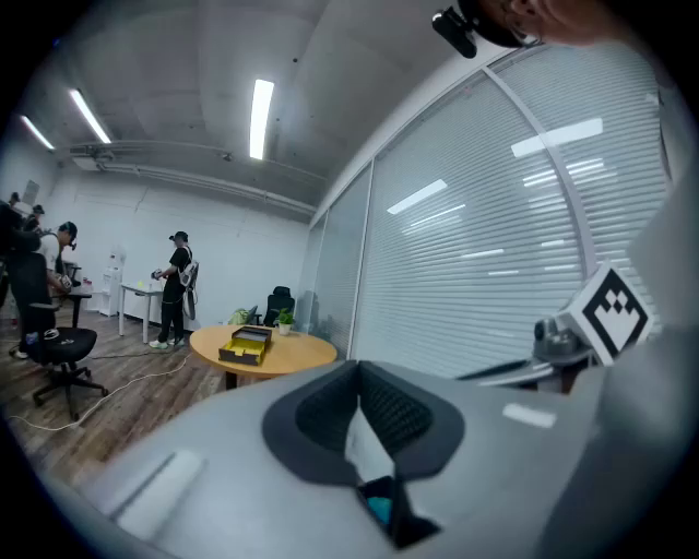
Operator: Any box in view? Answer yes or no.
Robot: yes
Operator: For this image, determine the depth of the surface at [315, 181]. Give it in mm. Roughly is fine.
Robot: 2943 millimetres
